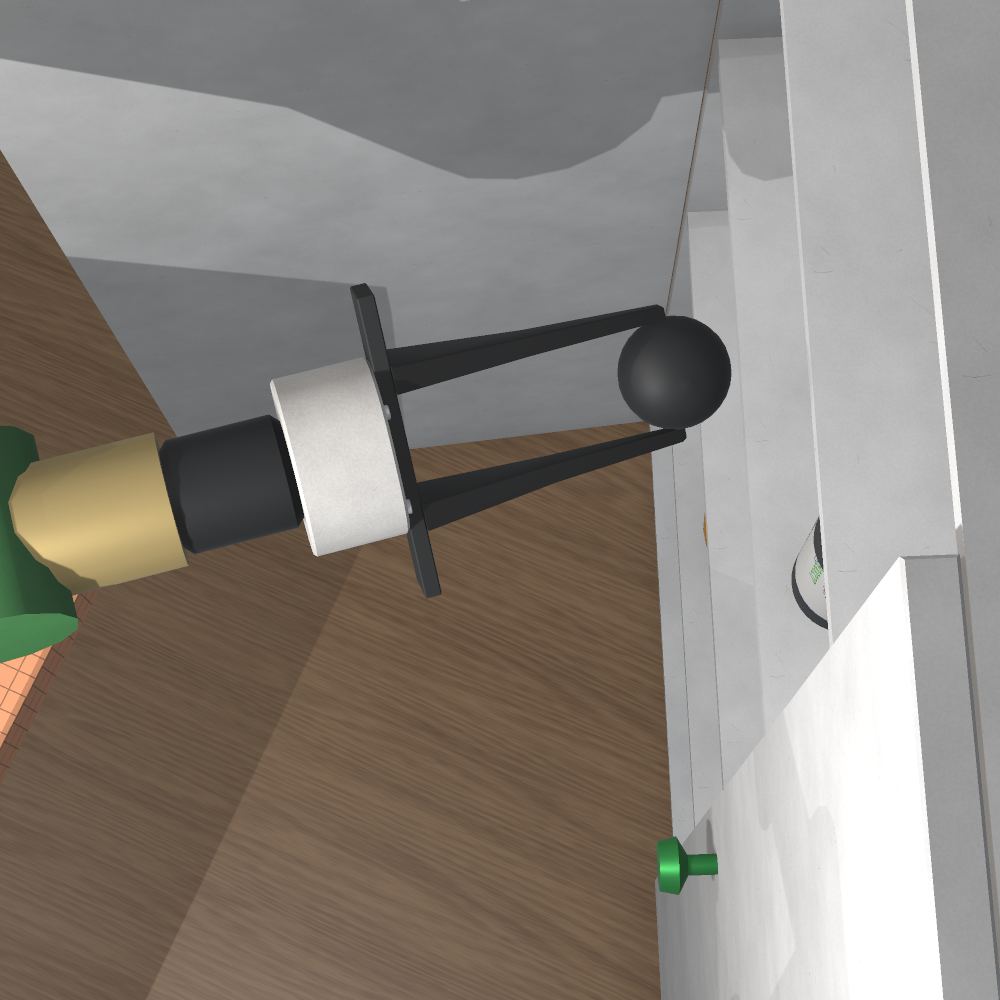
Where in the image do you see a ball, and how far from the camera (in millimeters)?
(674, 372), 690 millimeters

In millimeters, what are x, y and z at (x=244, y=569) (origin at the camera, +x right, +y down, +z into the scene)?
(-196, 53, 1558)

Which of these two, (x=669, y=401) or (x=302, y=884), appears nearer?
(x=669, y=401)

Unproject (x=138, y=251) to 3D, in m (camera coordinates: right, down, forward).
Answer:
(-0.202, -0.139, 1.136)

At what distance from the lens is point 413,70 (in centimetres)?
96.5

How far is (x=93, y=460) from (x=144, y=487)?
0.02m

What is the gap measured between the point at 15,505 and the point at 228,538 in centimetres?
7.1

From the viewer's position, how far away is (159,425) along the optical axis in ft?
5.21

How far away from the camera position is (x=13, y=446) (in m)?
0.67

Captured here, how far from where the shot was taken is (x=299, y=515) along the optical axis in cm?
68.4

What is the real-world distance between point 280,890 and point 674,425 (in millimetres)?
881

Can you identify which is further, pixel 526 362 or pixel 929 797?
pixel 526 362

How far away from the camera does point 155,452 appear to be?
672 mm

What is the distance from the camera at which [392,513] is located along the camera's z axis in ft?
2.23

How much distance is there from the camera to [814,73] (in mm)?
728

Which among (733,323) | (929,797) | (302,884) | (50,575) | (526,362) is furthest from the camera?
(302,884)

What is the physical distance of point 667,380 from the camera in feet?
2.27

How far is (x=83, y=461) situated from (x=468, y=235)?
532 millimetres
